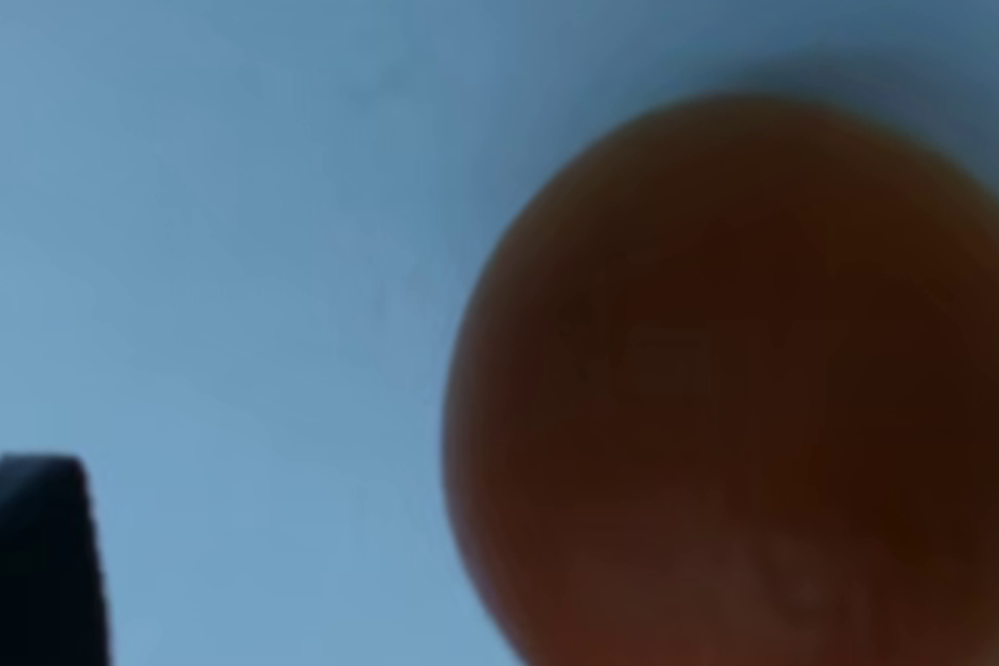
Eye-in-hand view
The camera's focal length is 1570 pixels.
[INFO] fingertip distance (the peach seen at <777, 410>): 2.0 cm
